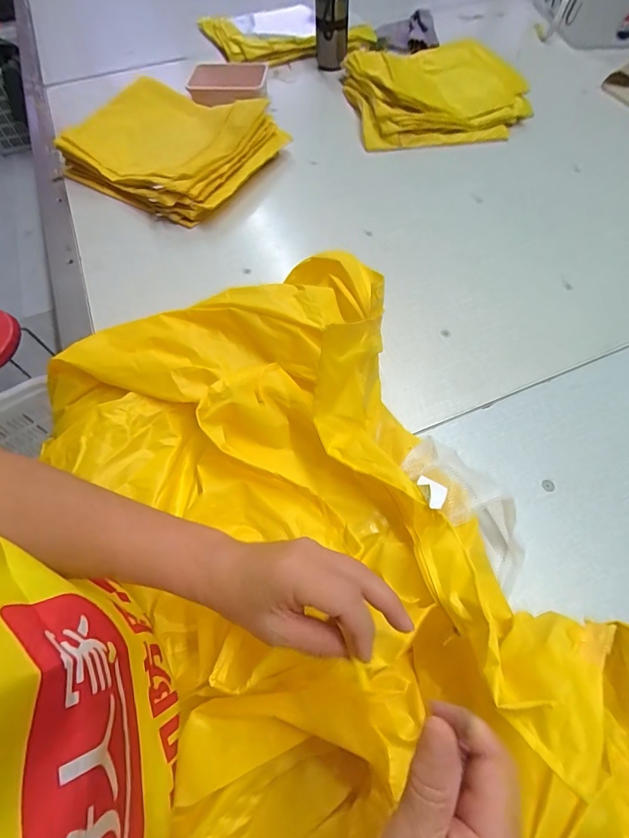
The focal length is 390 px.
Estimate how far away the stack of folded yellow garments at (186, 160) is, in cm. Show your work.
Edge pixels: (54, 142), (290, 142)
Physical size: about 45.8 cm
Size in the image = 290 - 54 = 236 px
Depth = focal length * physical size / size in the image = 390 * 45.8 / 236 = 75.7 cm
